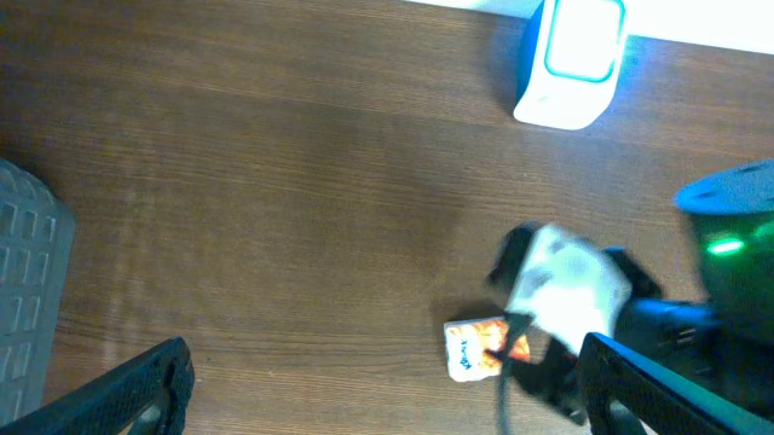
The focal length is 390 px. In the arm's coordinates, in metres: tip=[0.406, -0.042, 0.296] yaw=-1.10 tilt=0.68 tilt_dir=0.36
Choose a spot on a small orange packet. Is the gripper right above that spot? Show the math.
Small orange packet: pixel (474, 336)
Where the gripper would land: (359, 319)
Offset right in the picture ≈ 0.108 m
Offset up in the picture ≈ -0.013 m
Picture right, in the arm's axes = (cos(yaw), sin(yaw)) = (cos(-1.10), sin(-1.10)) = (0.454, -0.891)
Picture up, in the arm's axes = (-sin(yaw), cos(yaw)) = (0.891, 0.454)
Move = offset right × picture right + offset up × picture up = 0.108 × (0.454, -0.891) + (-0.013) × (0.891, 0.454) = (0.037, -0.102) m
Target = tip + move = (0.406, -0.042) + (0.037, -0.102) = (0.443, -0.144) m
Distance to move = √(0.037² + (-0.102)²) = 0.109 m
Lined up (within 0.02 m)? 0.109 ≥ 0.02, so no
